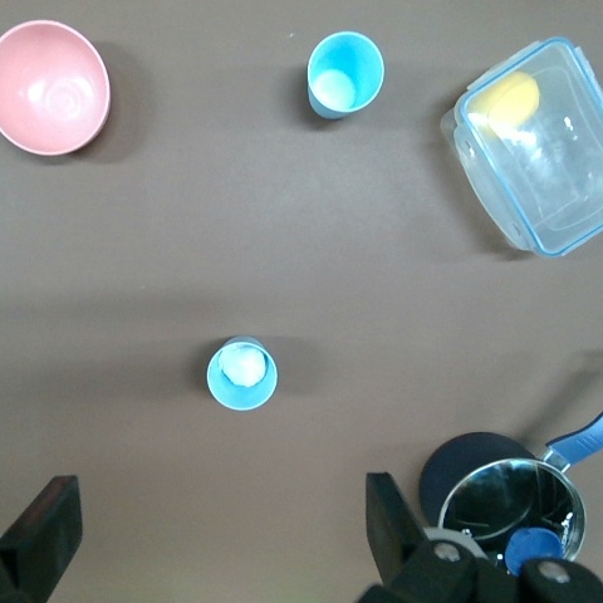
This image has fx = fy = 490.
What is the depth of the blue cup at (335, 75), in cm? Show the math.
True span ≈ 8.1 cm
Edges: (308, 75), (383, 75)
Span in the image = 383 - 308 = 75 px
Depth = focal length · true span / span in the image = 490 · 8.1 / 75 = 52.9 cm
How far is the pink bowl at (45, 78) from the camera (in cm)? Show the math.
True span ≈ 13.5 cm
Edges: (2, 132), (91, 44)
Span in the image = √((91 - 2)² + (132 - 44)²) = 125 px
Depth = focal length · true span / span in the image = 490 · 13.5 / 125 = 52.9 cm
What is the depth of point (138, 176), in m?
0.573
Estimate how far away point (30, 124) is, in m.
0.543
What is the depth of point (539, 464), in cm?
54.5
